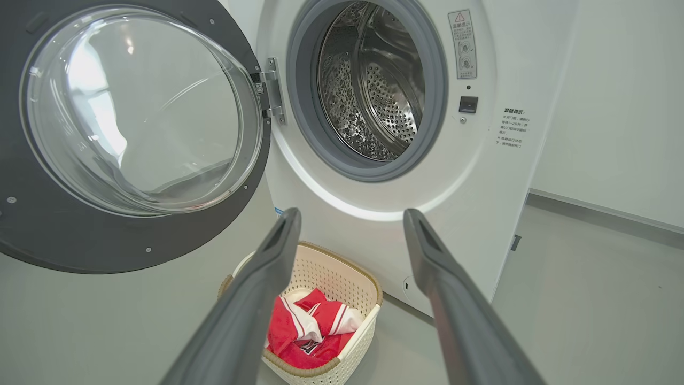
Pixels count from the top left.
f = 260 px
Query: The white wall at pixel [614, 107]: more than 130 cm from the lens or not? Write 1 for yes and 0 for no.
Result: 0
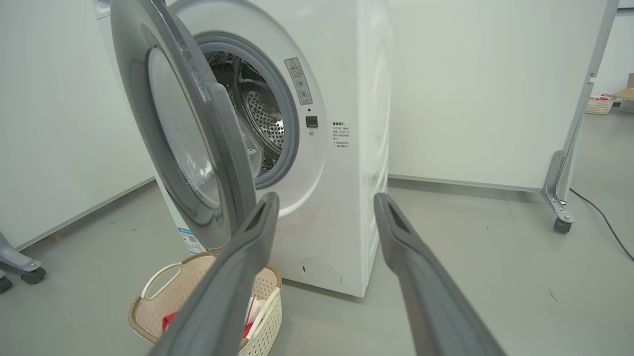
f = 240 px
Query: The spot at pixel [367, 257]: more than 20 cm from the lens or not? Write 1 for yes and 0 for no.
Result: 1
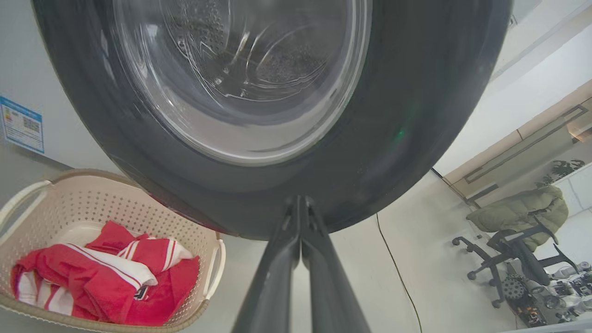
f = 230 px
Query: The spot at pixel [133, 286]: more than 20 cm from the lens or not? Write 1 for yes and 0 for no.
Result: 1
